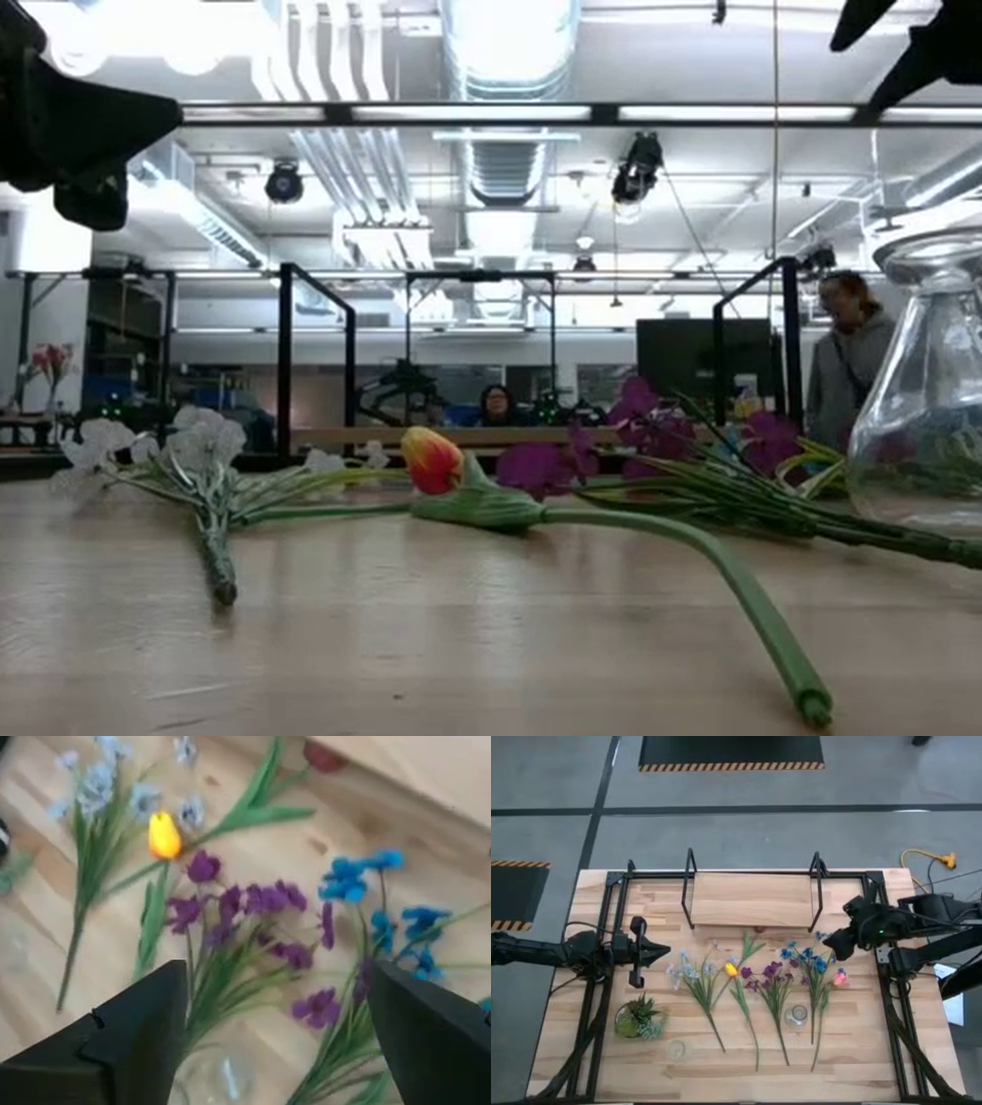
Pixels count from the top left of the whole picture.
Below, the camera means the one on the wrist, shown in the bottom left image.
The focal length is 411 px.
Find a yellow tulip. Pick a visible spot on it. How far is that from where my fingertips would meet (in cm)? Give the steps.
Where the fingertips would meet: pixel (287, 980), depth ~ 10.9 cm
Yellow tulip: pixel (163, 838), depth ~ 40.7 cm
Forward = object depth - fingertip depth = 40.7 - 10.9 = 29.8 cm
Right of the fingertips ~ -9.4 cm
Down from the fingertips ~ -9.1 cm
Straight-line distance = sqrt(forward**2 + right**2 + down**2) = sqrt(29.8**2 + (-9.4)**2 + (-9.1)**2) = 32.5 cm
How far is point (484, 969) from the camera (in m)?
0.31
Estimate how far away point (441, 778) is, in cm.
29.7
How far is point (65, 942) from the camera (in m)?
0.49
